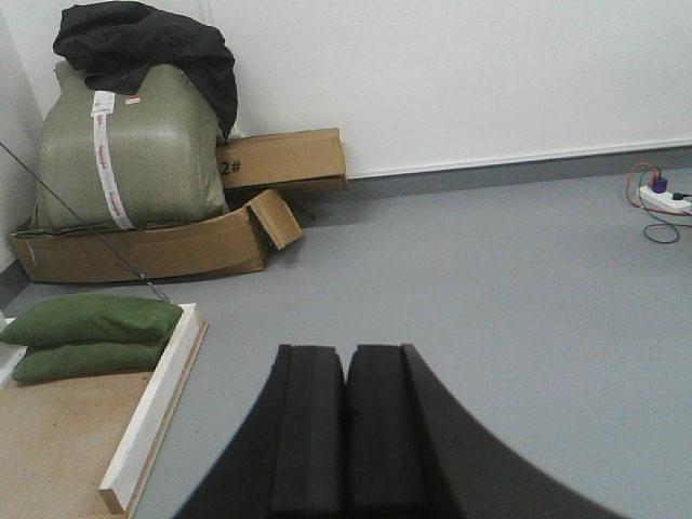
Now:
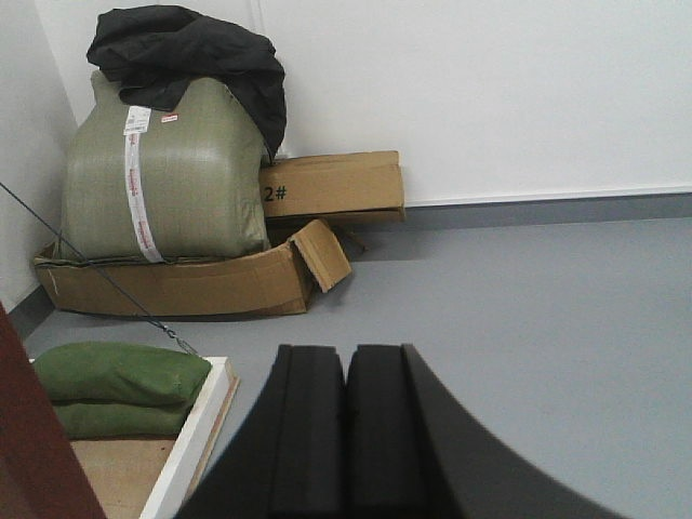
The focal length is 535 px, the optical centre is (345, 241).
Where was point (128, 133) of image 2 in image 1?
[95, 115]
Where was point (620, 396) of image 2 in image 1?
[521, 311]
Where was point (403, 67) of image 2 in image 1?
[339, 53]
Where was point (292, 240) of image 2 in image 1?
[248, 205]
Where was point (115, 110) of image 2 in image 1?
[81, 95]
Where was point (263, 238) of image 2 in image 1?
[222, 203]
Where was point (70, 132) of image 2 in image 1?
[35, 117]
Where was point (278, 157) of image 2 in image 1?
[232, 137]
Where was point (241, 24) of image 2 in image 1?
[193, 17]
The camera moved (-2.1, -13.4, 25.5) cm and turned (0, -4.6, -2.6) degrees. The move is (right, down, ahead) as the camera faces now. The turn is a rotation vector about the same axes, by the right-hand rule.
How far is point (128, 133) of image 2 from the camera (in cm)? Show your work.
Match in image 1: (95, 115)
Lens distortion: small
With the camera's turn undone = (95, 115) rotated by (0, 4.6, 2.6) degrees = (151, 109)
Shift in y = 109 - 133 = -24 px
Pixels from centre = 109 - 241 = -132 px
Depth = (focal length * move down - pixels from centre * move ahead) / shift = (535 * (-13.4) - (-132) * 25.5) / (-24) = (-7169 - (-3366)) / (-24) = -3803 / (-24) = 158.5 cm
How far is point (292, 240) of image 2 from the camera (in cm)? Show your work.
Match in image 1: (248, 205)
Lens distortion: small
With the camera's turn undone = (248, 205) rotated by (0, 4.6, 2.6) degrees = (294, 202)
Shift in y = 202 - 240 = -38 px
Pixels from centre = 202 - 241 = -39 px
Depth = (focal length * move down - pixels from centre * move ahead) / shift = (535 * (-13.4) - (-39) * 25.5) / (-38) = (-7169 - (-994.5)) / (-38) = -6174.5 / (-38) = 162.5 cm
